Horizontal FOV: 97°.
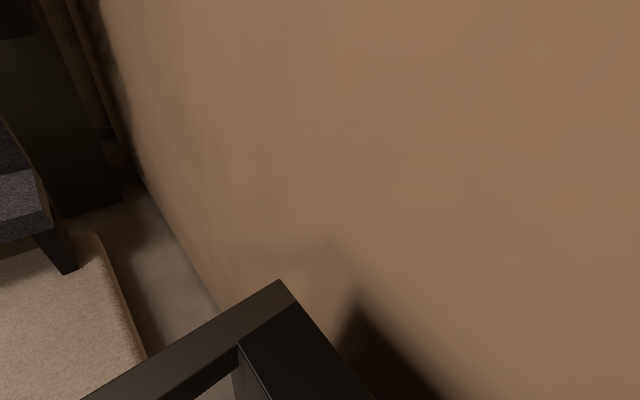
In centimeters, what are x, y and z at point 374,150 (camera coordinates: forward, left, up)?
(28.0, -5.4, 4.9)

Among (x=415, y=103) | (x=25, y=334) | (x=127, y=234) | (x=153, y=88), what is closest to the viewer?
(x=415, y=103)

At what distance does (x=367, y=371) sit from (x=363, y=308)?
5.38 inches

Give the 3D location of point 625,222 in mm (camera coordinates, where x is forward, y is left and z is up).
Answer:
(160, -172, -13)

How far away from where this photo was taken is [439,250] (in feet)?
0.864

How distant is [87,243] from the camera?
133.6 centimetres

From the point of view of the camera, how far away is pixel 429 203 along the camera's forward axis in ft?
0.831

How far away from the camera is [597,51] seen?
145 mm

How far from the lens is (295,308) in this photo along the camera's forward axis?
0.805 feet

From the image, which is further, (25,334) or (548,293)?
(25,334)

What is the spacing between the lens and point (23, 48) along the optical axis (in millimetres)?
1135

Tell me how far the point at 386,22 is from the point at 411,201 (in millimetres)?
153

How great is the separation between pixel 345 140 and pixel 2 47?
1.581 m

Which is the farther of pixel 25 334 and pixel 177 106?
pixel 25 334

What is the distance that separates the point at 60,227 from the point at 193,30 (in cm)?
125.2

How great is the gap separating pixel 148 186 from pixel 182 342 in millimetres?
1882

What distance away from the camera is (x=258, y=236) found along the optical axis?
613mm

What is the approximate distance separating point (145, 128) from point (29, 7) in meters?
0.453

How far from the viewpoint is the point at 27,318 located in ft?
3.505

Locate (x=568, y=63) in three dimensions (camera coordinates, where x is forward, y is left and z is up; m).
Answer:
(0.154, -0.136, 0.074)

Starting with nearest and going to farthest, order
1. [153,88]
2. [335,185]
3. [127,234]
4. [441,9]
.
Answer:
[441,9], [335,185], [153,88], [127,234]

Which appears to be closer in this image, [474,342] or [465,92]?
[465,92]

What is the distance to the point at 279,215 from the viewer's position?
1.629ft
